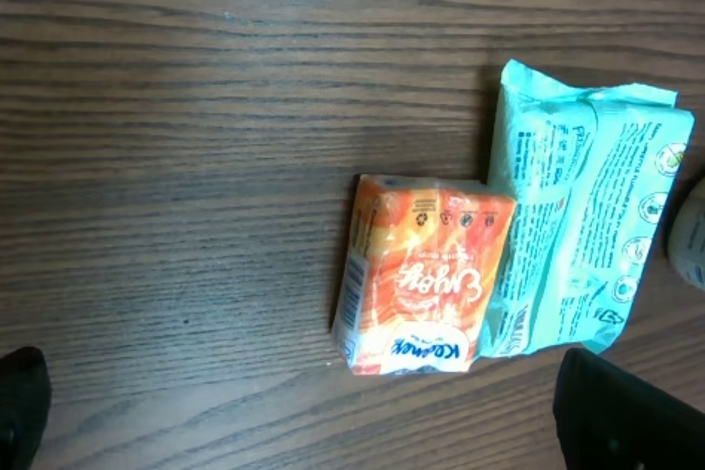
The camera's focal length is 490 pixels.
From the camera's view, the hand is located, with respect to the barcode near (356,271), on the left.
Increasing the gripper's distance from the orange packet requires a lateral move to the left.
